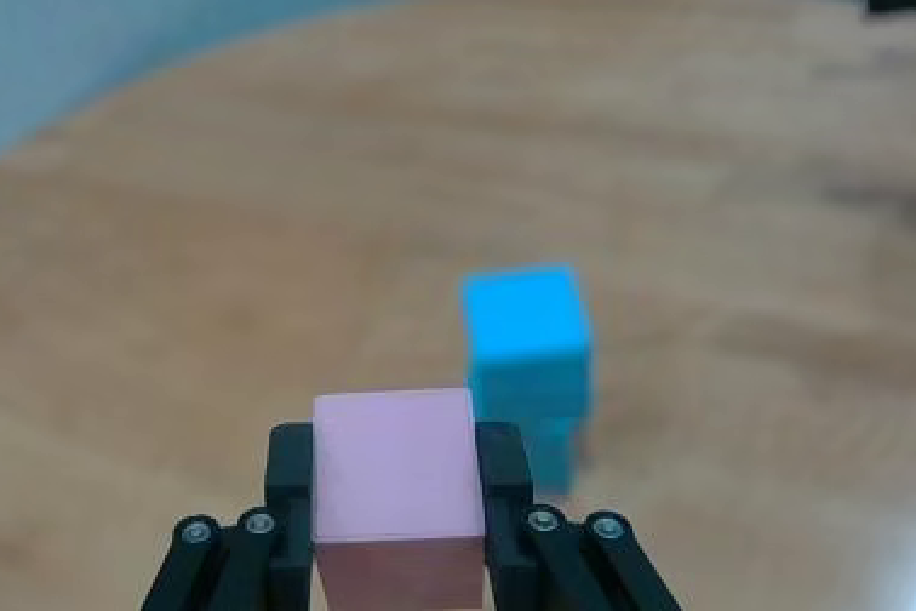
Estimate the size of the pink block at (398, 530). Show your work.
Physical span ≈ 3.9 cm
Opposite edges: (398, 391), (398, 609)
Span in pixels = 609 - 391 = 218 px
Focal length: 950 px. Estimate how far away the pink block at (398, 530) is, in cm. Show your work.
Depth = focal length * physical span / span in pixels = 950 * 3.9 / 218 = 17.0 cm
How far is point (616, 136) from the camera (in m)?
0.401
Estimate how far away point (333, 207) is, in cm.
39.7
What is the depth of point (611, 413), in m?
0.290
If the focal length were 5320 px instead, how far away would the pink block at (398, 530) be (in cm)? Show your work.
Depth = focal length * physical span / span in pixels = 5320 * 3.9 / 218 = 95.2 cm
